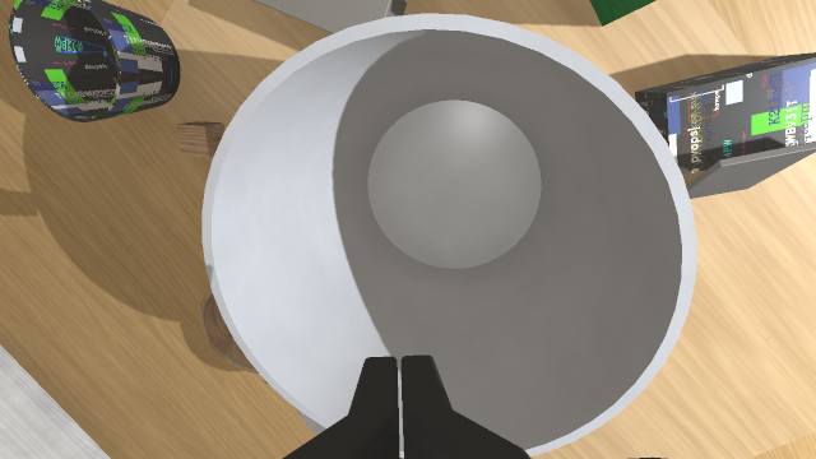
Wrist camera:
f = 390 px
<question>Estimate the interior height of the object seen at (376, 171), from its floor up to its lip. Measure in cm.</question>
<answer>16.4</answer>
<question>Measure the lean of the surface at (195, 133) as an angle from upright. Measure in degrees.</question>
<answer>90</answer>
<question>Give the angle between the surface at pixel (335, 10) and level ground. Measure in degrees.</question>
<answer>0</answer>
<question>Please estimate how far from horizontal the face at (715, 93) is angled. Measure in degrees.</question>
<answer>0</answer>
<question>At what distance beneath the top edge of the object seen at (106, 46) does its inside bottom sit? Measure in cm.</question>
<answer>6.4</answer>
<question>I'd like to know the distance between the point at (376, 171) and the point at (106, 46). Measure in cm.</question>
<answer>25.5</answer>
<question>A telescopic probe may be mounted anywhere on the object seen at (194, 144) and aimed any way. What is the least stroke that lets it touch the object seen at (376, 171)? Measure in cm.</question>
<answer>11.7</answer>
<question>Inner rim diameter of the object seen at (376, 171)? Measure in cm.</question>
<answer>19.9</answer>
